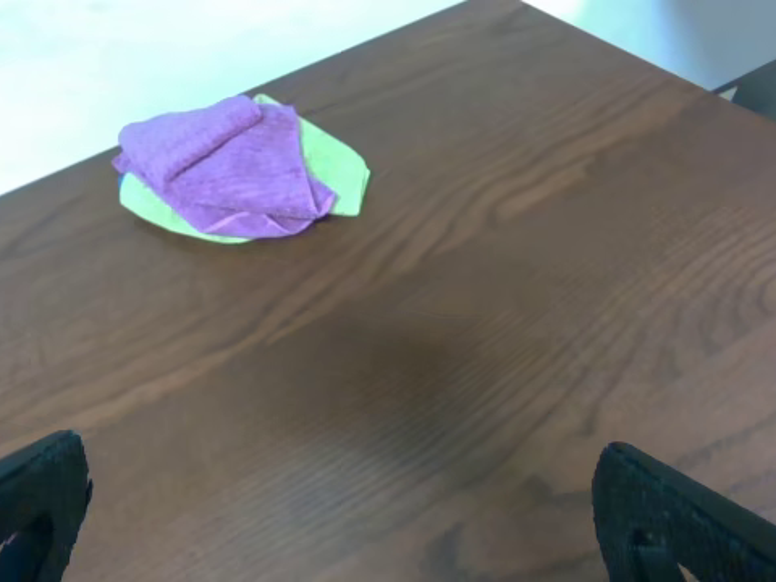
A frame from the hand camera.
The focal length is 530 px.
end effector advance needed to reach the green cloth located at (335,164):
42 cm.
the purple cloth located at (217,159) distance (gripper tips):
40 cm.
